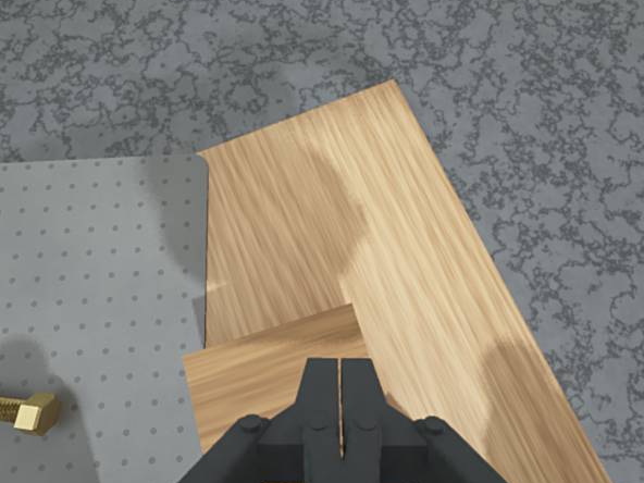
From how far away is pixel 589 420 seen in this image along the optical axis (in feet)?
3.276

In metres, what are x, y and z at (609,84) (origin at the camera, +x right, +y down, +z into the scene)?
(0.936, -0.510, 1.245)

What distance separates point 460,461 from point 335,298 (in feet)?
0.404

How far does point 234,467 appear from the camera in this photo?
7.7cm

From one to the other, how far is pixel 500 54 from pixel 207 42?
97.6 cm

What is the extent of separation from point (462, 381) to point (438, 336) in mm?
23

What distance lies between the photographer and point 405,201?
209 mm

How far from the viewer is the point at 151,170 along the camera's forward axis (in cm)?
21.4

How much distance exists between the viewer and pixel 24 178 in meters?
0.214

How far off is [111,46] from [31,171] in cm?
136.3

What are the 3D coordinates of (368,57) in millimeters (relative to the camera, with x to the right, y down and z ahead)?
(154, -608, 1284)

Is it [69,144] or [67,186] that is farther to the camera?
[69,144]

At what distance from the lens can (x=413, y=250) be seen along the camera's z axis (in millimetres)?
203

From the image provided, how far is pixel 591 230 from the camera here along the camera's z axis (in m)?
1.125

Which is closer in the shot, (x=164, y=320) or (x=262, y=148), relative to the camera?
(x=164, y=320)

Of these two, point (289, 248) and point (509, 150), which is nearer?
point (289, 248)

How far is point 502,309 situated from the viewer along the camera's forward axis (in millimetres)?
194
